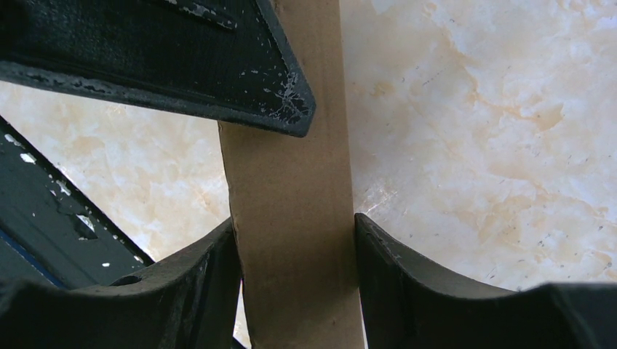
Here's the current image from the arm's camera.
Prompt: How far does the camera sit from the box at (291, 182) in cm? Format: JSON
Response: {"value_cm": 11.9}

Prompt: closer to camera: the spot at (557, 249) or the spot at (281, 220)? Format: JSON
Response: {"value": "spot at (281, 220)"}

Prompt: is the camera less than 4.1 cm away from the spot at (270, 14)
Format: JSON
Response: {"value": false}

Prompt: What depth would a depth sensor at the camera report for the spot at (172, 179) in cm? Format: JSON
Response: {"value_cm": 22.7}

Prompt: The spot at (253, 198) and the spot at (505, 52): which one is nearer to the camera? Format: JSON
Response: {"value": "spot at (253, 198)"}

